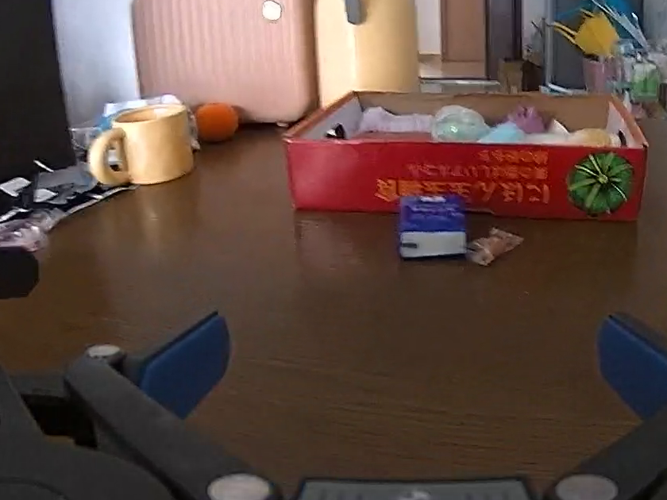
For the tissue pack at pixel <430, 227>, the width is 5.3 cm.
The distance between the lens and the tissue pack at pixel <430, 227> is 45.3 cm.
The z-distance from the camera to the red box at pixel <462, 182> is 52.1 cm.
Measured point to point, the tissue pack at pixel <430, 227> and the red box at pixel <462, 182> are 8.1 cm apart.
